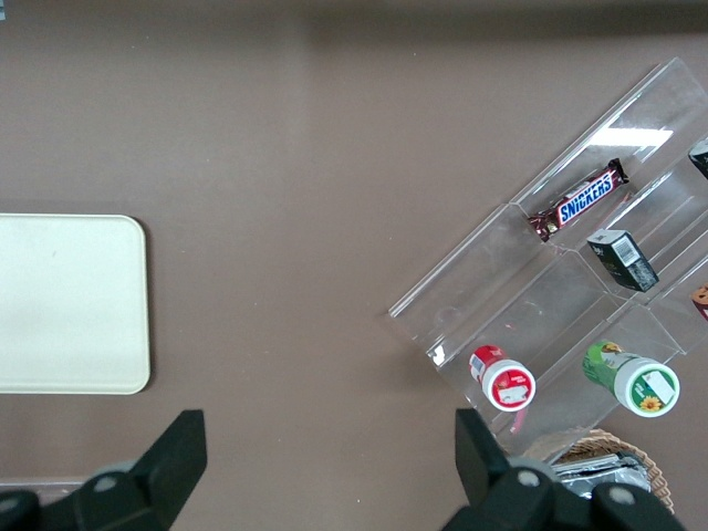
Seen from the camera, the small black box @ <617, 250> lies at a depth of 47 cm.
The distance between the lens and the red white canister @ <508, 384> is 44 cm.
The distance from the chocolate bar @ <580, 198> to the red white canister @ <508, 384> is 27 cm.
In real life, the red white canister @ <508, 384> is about 8 cm long.
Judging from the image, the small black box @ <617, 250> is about 8 cm long.
